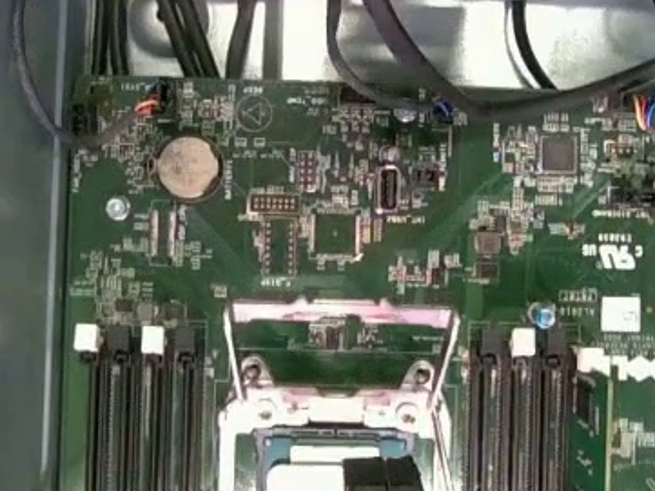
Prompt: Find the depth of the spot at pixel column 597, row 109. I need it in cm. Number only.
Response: 23.7

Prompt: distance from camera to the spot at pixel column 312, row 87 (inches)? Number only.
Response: 9.4

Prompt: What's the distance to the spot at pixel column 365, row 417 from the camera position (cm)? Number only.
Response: 23.8

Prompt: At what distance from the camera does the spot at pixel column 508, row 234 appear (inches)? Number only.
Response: 9.4

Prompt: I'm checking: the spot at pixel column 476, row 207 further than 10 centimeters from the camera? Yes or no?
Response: Yes

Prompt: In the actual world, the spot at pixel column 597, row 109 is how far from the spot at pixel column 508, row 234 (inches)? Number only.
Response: 2.0

